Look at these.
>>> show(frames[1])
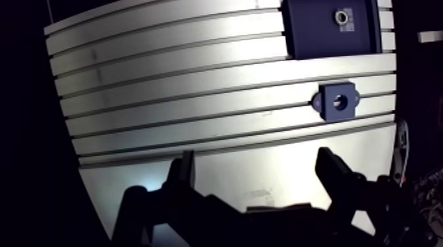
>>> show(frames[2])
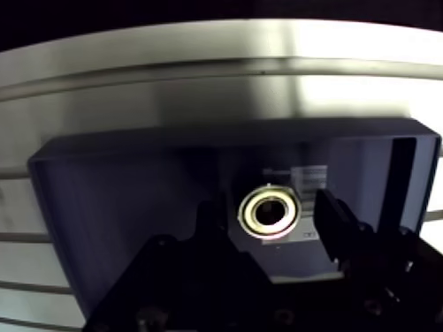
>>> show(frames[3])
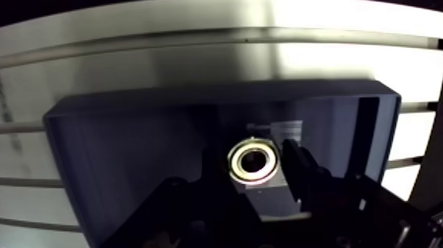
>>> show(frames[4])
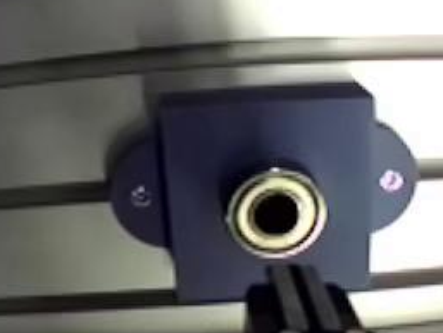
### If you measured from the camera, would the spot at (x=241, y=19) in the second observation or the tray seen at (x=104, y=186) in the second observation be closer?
spot at (x=241, y=19) in the second observation

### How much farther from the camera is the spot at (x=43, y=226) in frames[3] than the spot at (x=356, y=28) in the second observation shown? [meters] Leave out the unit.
0.069

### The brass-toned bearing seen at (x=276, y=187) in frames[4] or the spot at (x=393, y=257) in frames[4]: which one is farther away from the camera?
spot at (x=393, y=257) in frames[4]

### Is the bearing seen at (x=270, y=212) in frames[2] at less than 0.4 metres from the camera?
yes

